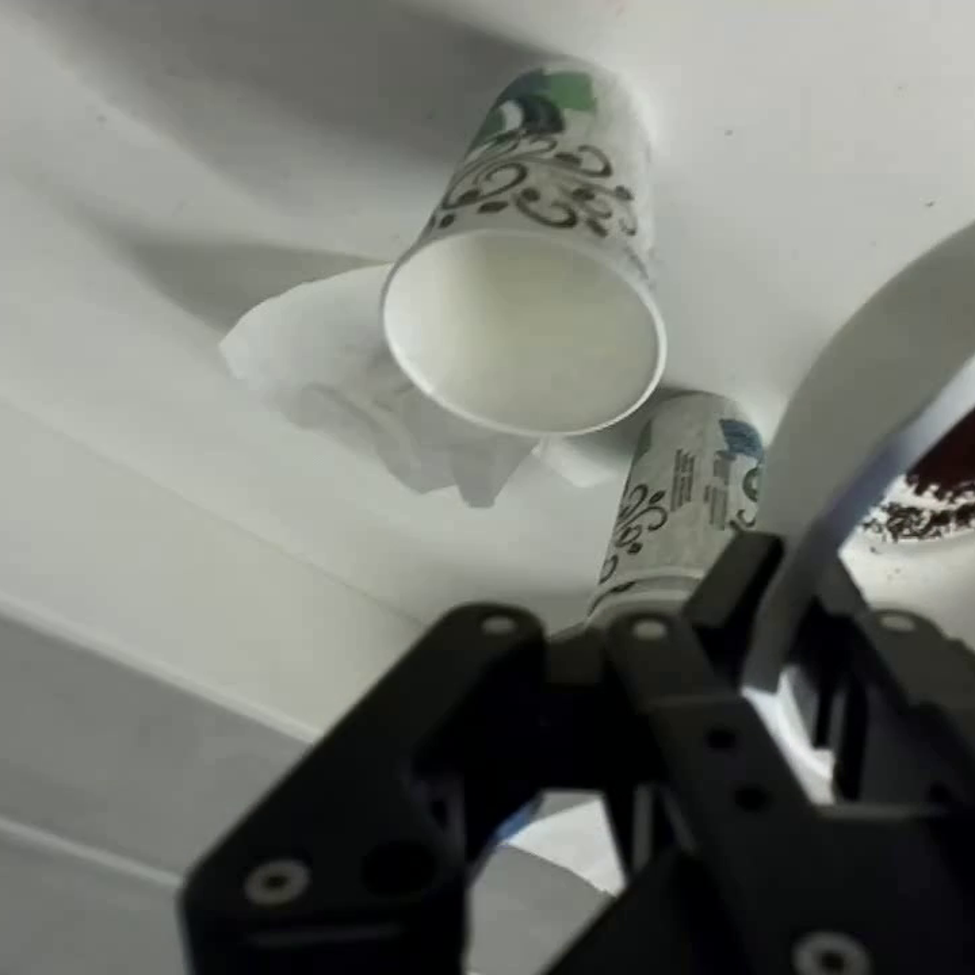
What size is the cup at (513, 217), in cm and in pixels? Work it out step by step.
Real size ~ 12.4 cm
Edge pixels: (502, 91), (533, 435)
Size in pixels = sqrt((533 - 502)**2 + (435 - 91)**2) = 345 px
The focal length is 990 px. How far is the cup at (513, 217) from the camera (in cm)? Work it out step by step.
Distance from the camera = focal length * real size / size in pixels = 990 * 12.4 / 345 = 35.6 cm
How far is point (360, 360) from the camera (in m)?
0.470
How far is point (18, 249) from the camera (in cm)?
46.1
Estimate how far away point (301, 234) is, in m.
0.431
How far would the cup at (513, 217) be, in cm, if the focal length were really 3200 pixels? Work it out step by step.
Distance from the camera = focal length * real size / size in pixels = 3200 * 12.4 / 345 = 115.0 cm
